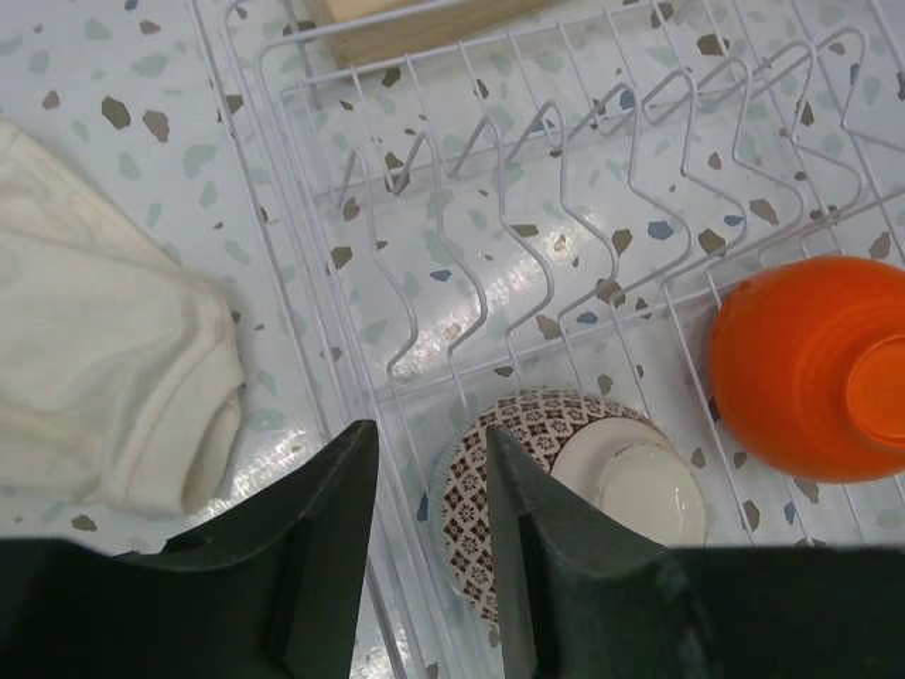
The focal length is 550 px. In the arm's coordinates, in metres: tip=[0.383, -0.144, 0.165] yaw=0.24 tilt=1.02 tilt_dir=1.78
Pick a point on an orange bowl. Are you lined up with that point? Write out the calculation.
Orange bowl: at (809, 333)
Spot straight below the gripper: (429, 438)
Error right in the image: about 0.164 m
Error up in the image: about 0.044 m
Image right, in the arm's axes = (cos(yaw), sin(yaw)) = (cos(0.24), sin(0.24)) = (0.971, 0.238)
Image up, in the arm's axes = (-sin(yaw), cos(yaw)) = (-0.238, 0.971)
Move = error right * image right + error up * image up = 0.164 * (0.971, 0.238) + 0.044 * (-0.238, 0.971) = (0.149, 0.082) m
New position = tip + move = (0.383, -0.144) + (0.149, 0.082) = (0.532, -0.062) m
Length of the move = sqrt(0.149^2 + 0.082^2) = 0.170 m
Lined up (within 0.02 m)? 0.170 >= 0.02, so no
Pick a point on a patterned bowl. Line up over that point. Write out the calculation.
Patterned bowl: at (598, 446)
Spot straight below the gripper: (429, 438)
Error right in the image: about 0.064 m
Error up in the image: about -0.003 m
Image right, in the arm's axes = (cos(yaw), sin(yaw)) = (cos(0.24), sin(0.24)) = (0.971, 0.238)
Image up, in the arm's axes = (-sin(yaw), cos(yaw)) = (-0.238, 0.971)
Move = error right * image right + error up * image up = 0.064 * (0.971, 0.238) + (-0.003) * (-0.238, 0.971) = (0.063, 0.012) m
New position = tip + move = (0.383, -0.144) + (0.063, 0.012) = (0.446, -0.132) m
Length of the move = sqrt(0.063^2 + 0.012^2) = 0.064 m
Lined up already (within 0.02 m)? 0.064 >= 0.02, so no
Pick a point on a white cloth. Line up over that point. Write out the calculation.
White cloth: at (120, 371)
Spot straight below the gripper: (429, 438)
Error right in the image: about -0.141 m
Error up in the image: about 0.030 m
Image right, in the arm's axes = (cos(yaw), sin(yaw)) = (cos(0.24), sin(0.24)) = (0.971, 0.238)
Image up, in the arm's axes = (-sin(yaw), cos(yaw)) = (-0.238, 0.971)
Move = error right * image right + error up * image up = -0.141 * (0.971, 0.238) + 0.030 * (-0.238, 0.971) = (-0.144, -0.004) m
New position = tip + move = (0.383, -0.144) + (-0.144, -0.004) = (0.239, -0.148) m
Length of the move = sqrt((-0.144)^2 + (-0.004)^2) = 0.144 m
Lined up already (within 0.02 m)? 0.144 >= 0.02, so no
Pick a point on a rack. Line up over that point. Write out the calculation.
Rack: at (535, 204)
Spot straight below the gripper: (429, 438)
Error right in the image: about 0.060 m
Error up in the image: about 0.132 m
Image right, in the arm's axes = (cos(yaw), sin(yaw)) = (cos(0.24), sin(0.24)) = (0.971, 0.238)
Image up, in the arm's axes = (-sin(yaw), cos(yaw)) = (-0.238, 0.971)
Move = error right * image right + error up * image up = 0.060 * (0.971, 0.238) + 0.132 * (-0.238, 0.971) = (0.027, 0.142) m
New position = tip + move = (0.383, -0.144) + (0.027, 0.142) = (0.410, -0.002) m
Length of the move = sqrt(0.027^2 + 0.142^2) = 0.145 m
Lined up already (within 0.02 m)? 0.145 >= 0.02, so no
